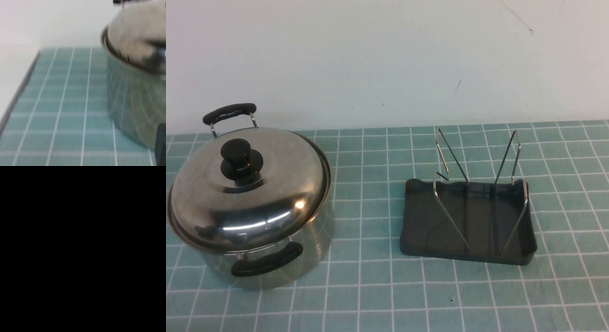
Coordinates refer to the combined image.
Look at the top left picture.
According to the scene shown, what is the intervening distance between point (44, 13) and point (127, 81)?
420 millimetres

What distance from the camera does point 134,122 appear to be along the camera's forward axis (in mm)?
311

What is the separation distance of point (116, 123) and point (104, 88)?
114 millimetres

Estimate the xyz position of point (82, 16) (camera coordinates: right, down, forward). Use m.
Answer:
(0.000, -0.188, 0.601)

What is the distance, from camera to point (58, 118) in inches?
15.50

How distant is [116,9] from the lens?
0.58 meters

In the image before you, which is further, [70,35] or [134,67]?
[70,35]

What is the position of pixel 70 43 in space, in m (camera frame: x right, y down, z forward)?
(-0.038, -0.123, 0.652)

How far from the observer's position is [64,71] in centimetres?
53.5

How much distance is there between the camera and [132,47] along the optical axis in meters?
0.26

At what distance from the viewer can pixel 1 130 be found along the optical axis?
0.39 meters

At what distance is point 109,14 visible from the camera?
1.931ft

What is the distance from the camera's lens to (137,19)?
0.28 m

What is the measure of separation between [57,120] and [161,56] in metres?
0.23

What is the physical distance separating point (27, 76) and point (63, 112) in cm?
17.2

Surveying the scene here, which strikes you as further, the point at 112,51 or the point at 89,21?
the point at 89,21
